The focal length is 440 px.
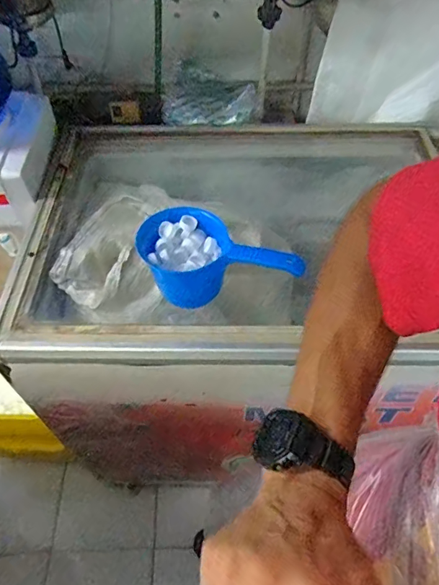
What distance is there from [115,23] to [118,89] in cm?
16.6

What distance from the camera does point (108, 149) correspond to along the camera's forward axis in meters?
1.165

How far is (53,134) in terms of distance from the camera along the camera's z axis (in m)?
1.154

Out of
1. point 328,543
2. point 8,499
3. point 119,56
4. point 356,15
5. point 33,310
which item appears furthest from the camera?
point 8,499

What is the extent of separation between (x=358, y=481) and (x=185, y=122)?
956 mm

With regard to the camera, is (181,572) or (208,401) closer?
(208,401)

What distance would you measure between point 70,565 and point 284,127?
4.546ft

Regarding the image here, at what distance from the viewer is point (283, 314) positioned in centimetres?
110.5

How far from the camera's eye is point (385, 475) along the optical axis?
0.394 m

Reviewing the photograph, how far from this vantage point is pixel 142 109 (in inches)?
49.93

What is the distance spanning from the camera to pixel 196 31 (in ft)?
3.905

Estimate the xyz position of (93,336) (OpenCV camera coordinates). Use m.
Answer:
(-0.217, 0.075, 0.761)

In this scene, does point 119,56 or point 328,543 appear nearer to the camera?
point 328,543

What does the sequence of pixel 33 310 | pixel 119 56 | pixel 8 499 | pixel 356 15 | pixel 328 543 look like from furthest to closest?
pixel 8 499 → pixel 119 56 → pixel 356 15 → pixel 33 310 → pixel 328 543

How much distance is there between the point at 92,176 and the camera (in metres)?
1.185

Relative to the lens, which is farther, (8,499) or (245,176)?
(8,499)

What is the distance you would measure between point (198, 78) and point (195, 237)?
2.299ft

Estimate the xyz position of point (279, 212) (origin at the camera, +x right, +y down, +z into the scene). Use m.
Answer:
(0.176, -0.234, 1.290)

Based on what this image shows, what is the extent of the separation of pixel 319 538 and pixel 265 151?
1.048 m

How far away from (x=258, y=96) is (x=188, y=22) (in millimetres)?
289

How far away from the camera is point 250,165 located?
1.194 m

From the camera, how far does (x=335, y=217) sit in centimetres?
129.3

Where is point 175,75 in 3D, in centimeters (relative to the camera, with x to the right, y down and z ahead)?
(-11.9, -59.0, 120.4)
